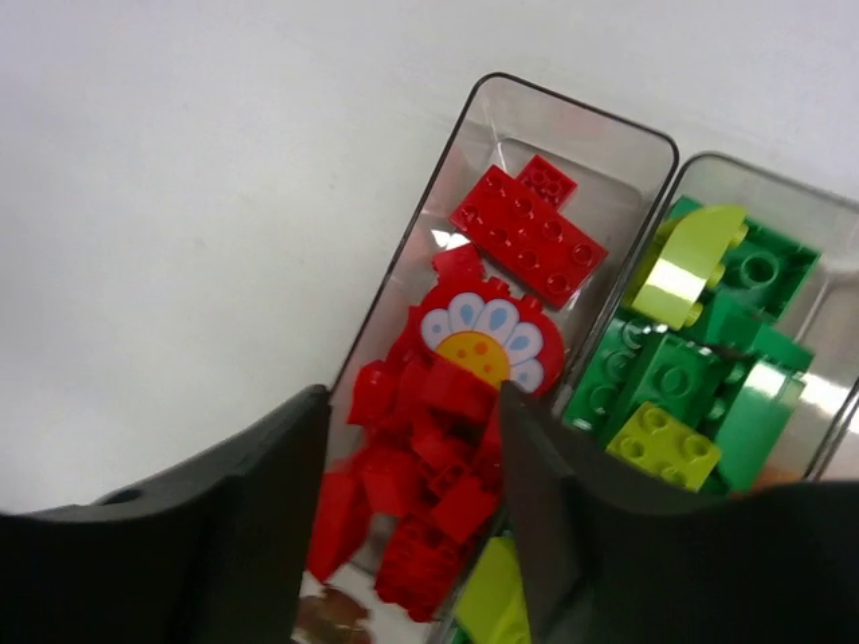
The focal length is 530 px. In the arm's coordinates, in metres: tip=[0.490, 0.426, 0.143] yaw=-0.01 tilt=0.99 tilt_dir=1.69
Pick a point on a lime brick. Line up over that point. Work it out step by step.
Lime brick: at (654, 442)
Spot straight below the gripper: (456, 390)
Error right in the image ≈ 0.073 m
Error up in the image ≈ -0.020 m
Image right, in the arm's axes = (cos(yaw), sin(yaw)) = (cos(-0.01), sin(-0.01)) = (1.000, -0.010)
Image up, in the arm's axes = (-sin(yaw), cos(yaw)) = (0.010, 1.000)
Move = error right × image right + error up × image up = 0.073 × (1.000, -0.010) + (-0.020) × (0.010, 1.000) = (0.073, -0.021) m
Target = tip + move = (0.490, 0.426) + (0.073, -0.021) = (0.563, 0.405) m
Distance to move = √(0.073² + (-0.021)²) = 0.076 m
Lined up before the move (within 0.02 m)? 0.076 ≥ 0.02, so no
